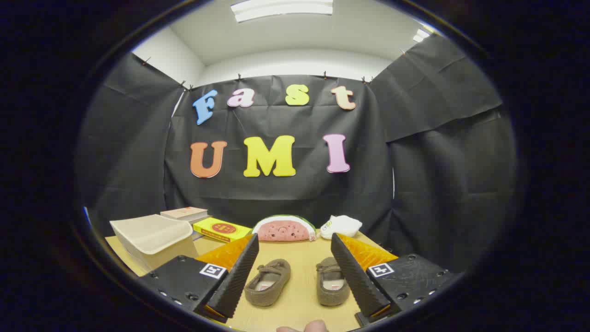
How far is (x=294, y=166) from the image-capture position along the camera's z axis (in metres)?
1.006

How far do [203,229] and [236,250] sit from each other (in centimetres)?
65.0

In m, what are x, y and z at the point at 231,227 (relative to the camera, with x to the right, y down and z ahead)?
(-0.351, 0.351, 0.648)

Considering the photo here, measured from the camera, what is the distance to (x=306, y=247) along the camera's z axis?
55.7 centimetres

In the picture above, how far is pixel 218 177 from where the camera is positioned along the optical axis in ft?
3.145

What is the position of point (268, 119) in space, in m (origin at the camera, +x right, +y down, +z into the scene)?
(-0.227, -0.419, 1.040)

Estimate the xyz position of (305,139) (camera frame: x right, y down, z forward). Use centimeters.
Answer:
(4.6, -23.7, 103.9)

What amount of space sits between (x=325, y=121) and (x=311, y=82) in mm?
478

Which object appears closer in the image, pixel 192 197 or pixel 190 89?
pixel 192 197

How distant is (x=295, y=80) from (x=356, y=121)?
691 millimetres

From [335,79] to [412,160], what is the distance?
1051 mm

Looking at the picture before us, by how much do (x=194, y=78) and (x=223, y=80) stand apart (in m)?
0.679

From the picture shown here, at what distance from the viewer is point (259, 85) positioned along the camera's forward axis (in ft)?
3.550

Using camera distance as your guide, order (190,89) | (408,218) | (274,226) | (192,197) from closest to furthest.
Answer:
(274,226) → (408,218) → (192,197) → (190,89)

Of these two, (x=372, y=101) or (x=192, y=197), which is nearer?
(x=192, y=197)

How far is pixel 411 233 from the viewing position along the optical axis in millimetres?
665

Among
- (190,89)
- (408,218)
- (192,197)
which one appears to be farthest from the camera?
(190,89)

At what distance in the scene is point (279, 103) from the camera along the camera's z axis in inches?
41.91

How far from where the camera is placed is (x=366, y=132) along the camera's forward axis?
1.027 meters

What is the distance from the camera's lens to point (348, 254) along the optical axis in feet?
0.315

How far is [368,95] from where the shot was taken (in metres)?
1.061

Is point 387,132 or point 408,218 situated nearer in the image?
point 408,218

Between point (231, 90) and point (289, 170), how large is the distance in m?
1.004
